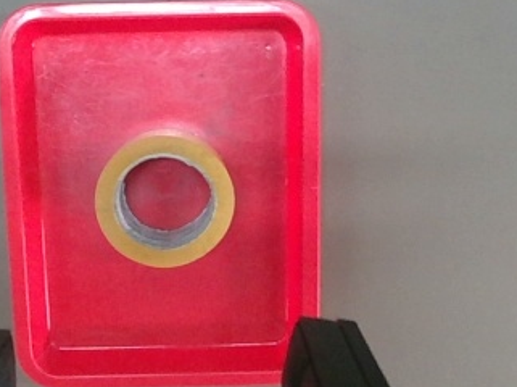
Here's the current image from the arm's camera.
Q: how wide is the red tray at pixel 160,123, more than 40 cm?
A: No
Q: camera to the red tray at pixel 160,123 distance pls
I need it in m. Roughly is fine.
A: That's 0.55 m.
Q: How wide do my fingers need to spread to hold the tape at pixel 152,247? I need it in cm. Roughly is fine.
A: Roughly 11 cm.
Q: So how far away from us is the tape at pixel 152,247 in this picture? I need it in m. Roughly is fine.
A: Looks like 0.51 m.
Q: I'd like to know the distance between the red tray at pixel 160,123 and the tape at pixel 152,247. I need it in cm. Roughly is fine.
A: approx 11 cm
